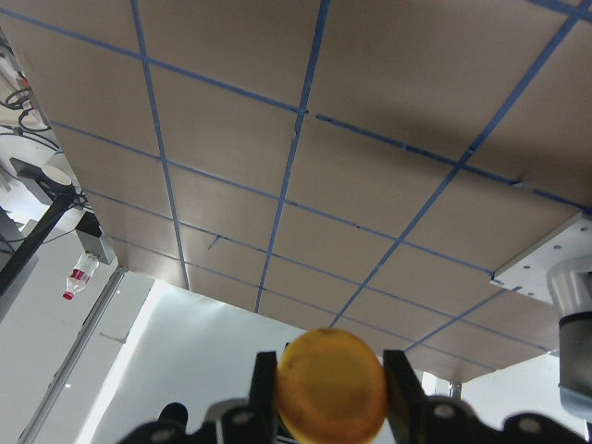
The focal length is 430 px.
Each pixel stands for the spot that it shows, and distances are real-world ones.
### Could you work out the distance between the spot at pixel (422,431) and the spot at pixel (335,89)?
0.515 m

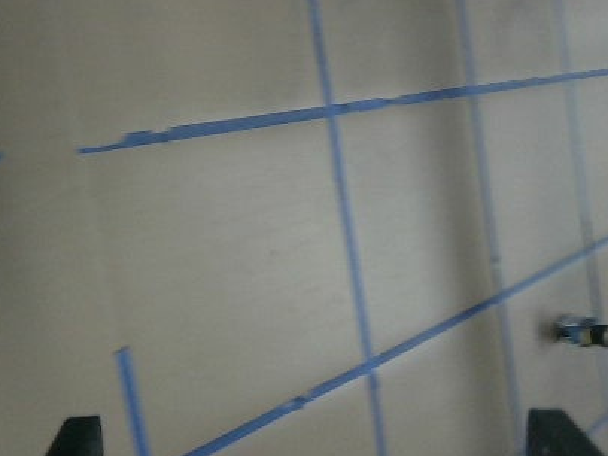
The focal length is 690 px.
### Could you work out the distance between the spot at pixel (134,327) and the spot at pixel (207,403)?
0.079 m

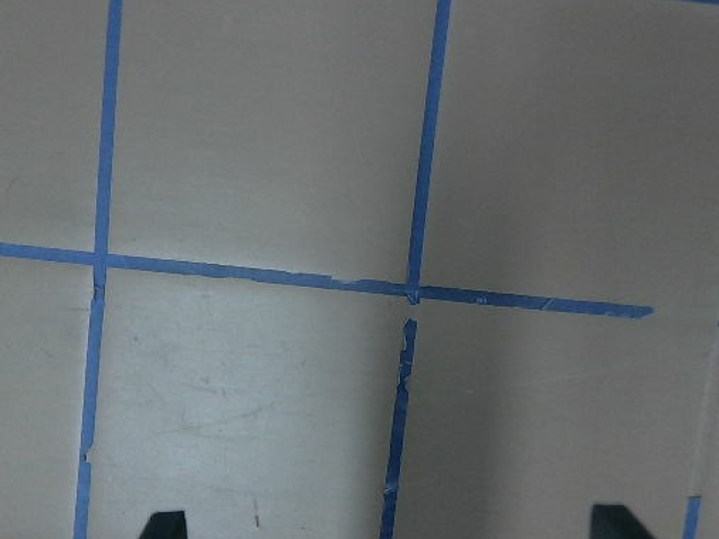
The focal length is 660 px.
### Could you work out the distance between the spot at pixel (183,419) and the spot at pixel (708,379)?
0.410 m

